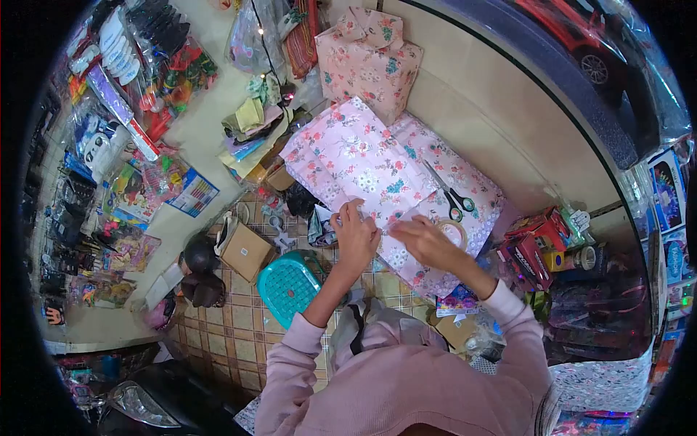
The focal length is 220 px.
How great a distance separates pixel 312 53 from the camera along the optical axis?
419mm

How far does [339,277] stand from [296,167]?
0.277 metres

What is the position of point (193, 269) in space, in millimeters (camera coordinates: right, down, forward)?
(-1181, 375, 1191)

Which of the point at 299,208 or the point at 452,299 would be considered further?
the point at 299,208

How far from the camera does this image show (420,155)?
0.520 meters

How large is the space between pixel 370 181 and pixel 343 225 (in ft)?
0.380

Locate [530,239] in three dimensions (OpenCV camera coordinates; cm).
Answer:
(36.8, 5.1, 38.8)

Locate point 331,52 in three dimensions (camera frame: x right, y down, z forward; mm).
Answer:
(-67, -344, 375)

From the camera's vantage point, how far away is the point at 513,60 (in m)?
0.093

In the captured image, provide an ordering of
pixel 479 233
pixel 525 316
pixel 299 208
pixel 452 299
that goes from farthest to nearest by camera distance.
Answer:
pixel 299 208 > pixel 452 299 > pixel 479 233 > pixel 525 316

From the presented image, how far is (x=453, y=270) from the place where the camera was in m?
0.378

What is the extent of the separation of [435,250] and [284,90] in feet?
3.098

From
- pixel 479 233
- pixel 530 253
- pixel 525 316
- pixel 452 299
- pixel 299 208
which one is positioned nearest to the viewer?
pixel 525 316

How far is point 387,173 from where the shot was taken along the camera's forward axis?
1.542 ft

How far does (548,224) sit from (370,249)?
370 mm

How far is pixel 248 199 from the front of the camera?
1520 millimetres

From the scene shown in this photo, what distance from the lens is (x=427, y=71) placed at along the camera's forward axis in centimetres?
40.9

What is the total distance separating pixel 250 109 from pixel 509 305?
1148 millimetres

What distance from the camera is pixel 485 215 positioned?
0.493 m

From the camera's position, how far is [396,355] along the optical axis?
0.289m

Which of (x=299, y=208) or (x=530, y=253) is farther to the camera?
(x=299, y=208)

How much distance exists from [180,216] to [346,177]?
3.997 feet

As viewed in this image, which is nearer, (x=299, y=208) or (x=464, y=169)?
(x=464, y=169)
